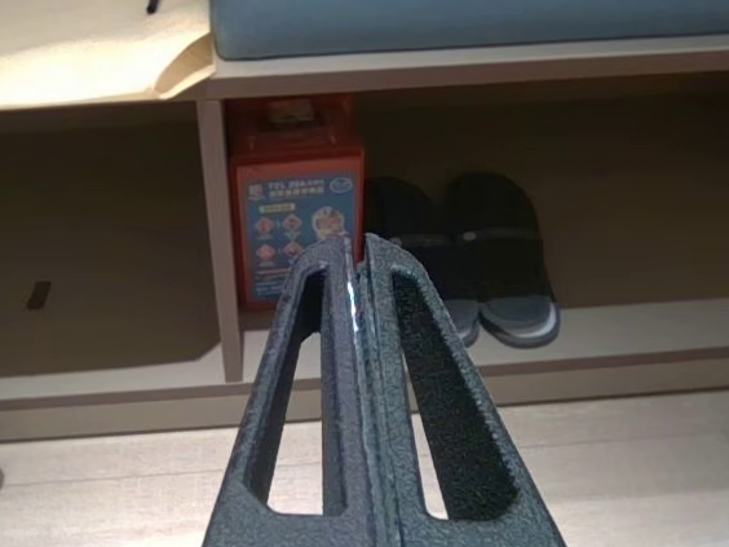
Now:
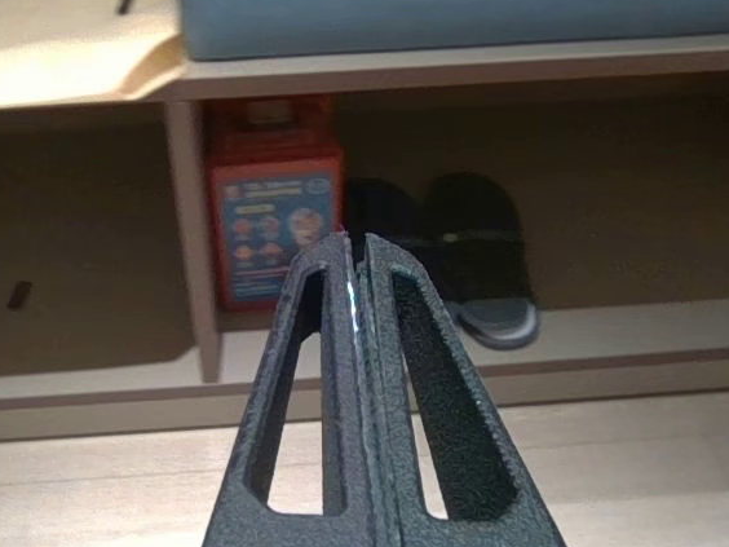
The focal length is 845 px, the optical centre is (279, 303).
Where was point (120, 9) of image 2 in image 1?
[149, 8]
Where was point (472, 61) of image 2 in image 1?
[502, 60]
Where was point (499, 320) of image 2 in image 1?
[520, 318]
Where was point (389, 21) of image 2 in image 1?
[419, 20]
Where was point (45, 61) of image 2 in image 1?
[77, 60]
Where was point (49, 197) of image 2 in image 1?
[66, 196]
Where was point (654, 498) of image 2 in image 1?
[676, 495]
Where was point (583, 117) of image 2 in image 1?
[598, 115]
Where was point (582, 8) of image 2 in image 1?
[611, 7]
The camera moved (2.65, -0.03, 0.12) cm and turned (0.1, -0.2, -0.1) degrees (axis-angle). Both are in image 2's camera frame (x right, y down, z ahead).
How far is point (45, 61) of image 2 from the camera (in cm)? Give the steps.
Match in image 1: (77, 60)
Lens distortion: small
With the camera's turn undone = (77, 60) rotated by (-0.1, 0.2, 0.1) degrees = (81, 61)
Disparity in x = 81 − 45 = 36 px
Pixels from centre = 81 − 279 = -198 px
Depth = (focal length × move right − pixels from centre × move ahead) ÷ disparity = (845 × 2.65 − (-198) × 0.12) ÷ 36 = (2239.25 − (-23.76)) ÷ 36 = 2263.01 ÷ 36 = 62.9 cm
